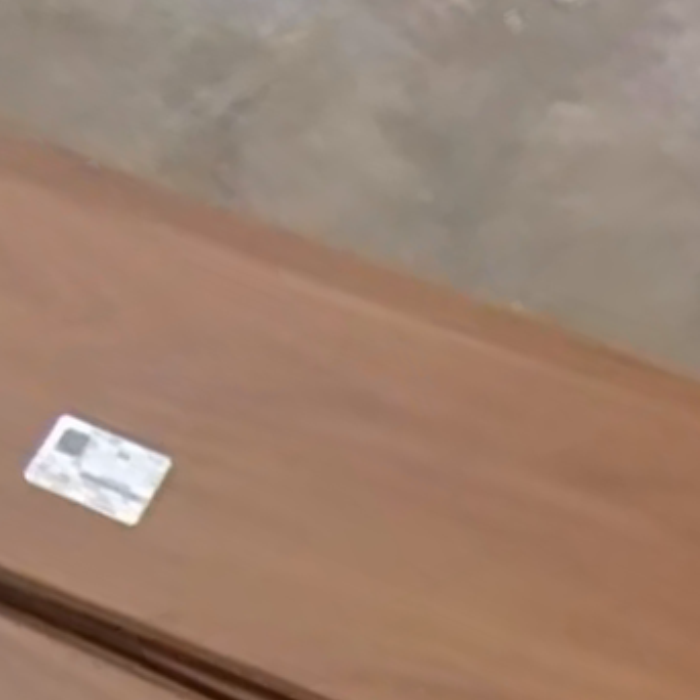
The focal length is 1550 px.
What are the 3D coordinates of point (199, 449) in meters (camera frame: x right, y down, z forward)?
(-0.072, 0.048, 0.738)

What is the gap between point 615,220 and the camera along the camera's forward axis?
1076 millimetres

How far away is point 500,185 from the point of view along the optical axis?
42.82 inches

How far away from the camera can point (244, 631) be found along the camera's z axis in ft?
2.272

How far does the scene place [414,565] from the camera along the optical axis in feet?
2.356

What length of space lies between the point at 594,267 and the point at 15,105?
403 millimetres

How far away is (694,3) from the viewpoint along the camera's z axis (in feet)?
3.922

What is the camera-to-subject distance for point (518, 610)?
2.315 ft

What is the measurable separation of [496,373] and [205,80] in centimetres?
40.4

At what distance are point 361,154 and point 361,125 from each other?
0.024 meters

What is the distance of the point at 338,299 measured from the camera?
804mm

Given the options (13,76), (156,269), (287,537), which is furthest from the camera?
(13,76)

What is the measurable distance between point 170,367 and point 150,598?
123mm

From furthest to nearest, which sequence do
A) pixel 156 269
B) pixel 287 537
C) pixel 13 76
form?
pixel 13 76 > pixel 156 269 > pixel 287 537

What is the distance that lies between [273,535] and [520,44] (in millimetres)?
600

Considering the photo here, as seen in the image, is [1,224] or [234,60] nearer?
[1,224]

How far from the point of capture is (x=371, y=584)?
710mm

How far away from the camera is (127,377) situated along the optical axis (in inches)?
29.67

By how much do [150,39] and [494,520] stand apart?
0.521 m

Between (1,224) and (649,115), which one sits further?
(649,115)

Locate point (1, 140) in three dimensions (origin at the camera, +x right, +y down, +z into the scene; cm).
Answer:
(-19.5, -11.7, 86.4)

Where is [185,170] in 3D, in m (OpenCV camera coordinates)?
(-0.111, -0.120, 1.044)
